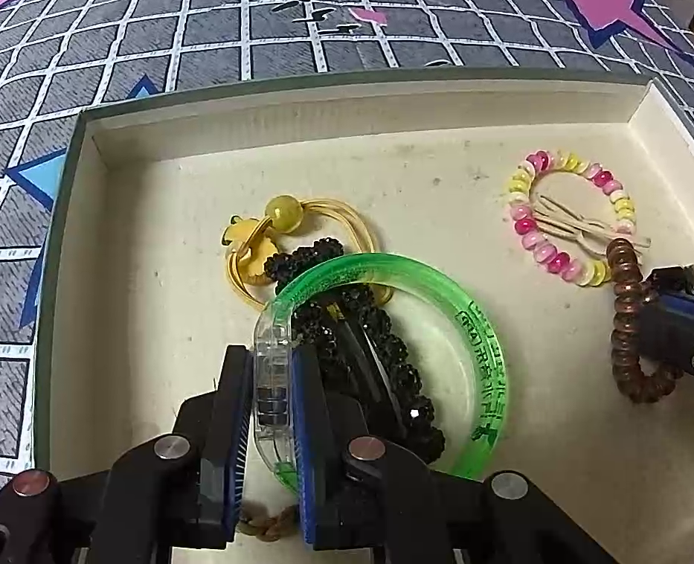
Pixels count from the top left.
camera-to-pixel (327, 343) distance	136 millimetres
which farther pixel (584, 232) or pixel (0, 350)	pixel (584, 232)
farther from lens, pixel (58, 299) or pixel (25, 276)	pixel (25, 276)
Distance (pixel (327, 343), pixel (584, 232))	120 millimetres
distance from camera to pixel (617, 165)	205 millimetres
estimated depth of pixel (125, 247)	154 millimetres
